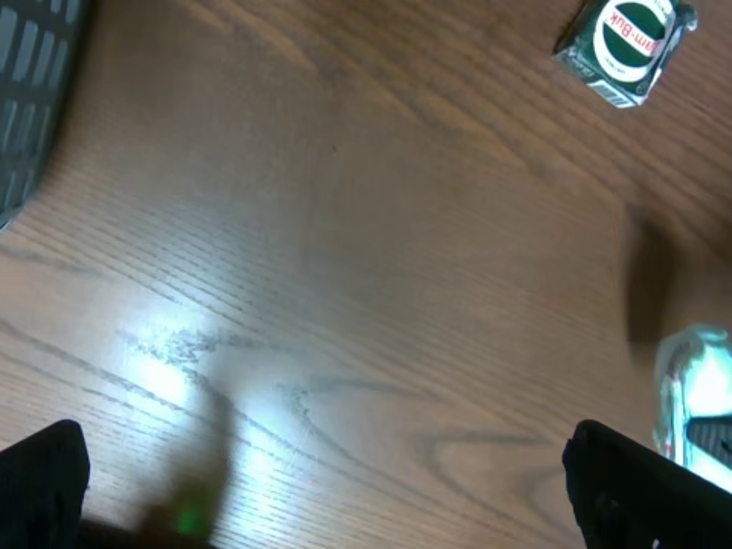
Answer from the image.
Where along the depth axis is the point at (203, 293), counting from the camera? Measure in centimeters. 34.4cm or so.
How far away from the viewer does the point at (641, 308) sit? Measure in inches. Somewhere near 15.7in.
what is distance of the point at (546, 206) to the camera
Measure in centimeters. Around 36.9cm.
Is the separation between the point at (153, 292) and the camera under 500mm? yes
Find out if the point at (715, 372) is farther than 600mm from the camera no
